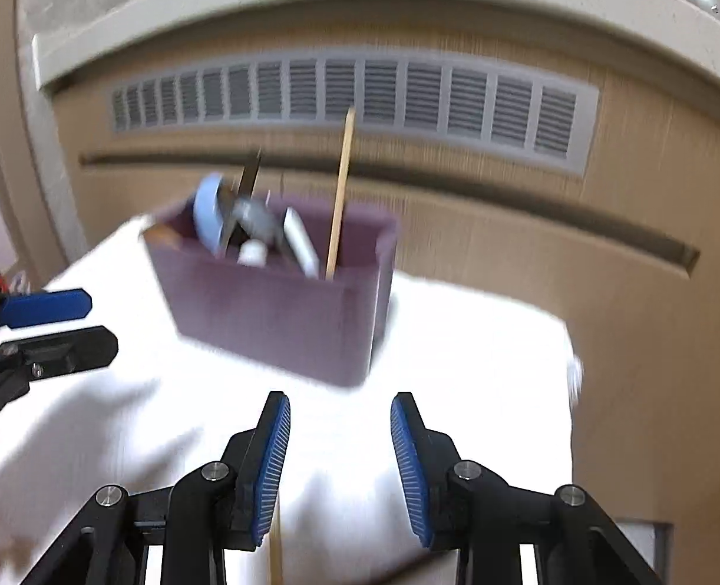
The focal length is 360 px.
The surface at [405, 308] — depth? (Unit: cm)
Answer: 33.8 cm
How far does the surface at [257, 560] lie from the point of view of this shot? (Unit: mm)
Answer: 158 mm
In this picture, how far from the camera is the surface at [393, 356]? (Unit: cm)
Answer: 29.1 cm
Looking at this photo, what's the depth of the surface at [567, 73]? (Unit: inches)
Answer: 8.5 in
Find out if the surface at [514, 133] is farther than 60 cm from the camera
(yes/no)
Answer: No
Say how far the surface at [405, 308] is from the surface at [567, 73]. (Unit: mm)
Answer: 259 mm
